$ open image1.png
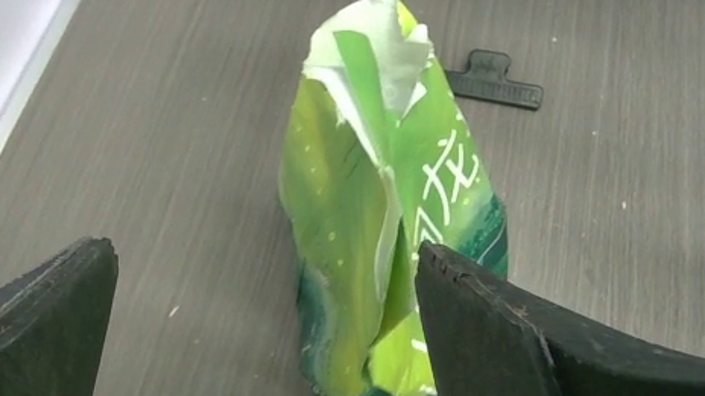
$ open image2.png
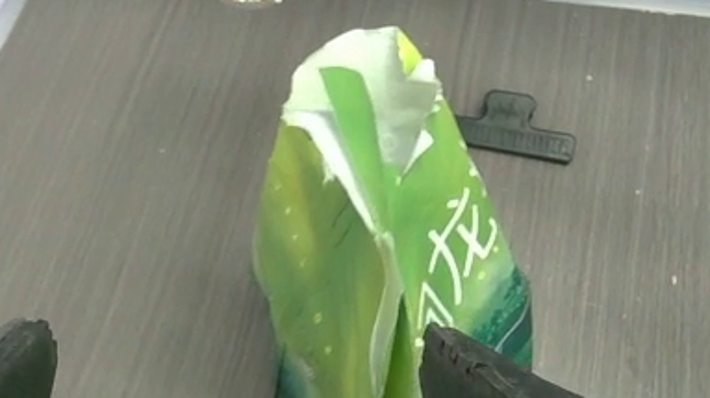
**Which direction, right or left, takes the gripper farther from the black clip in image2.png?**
left

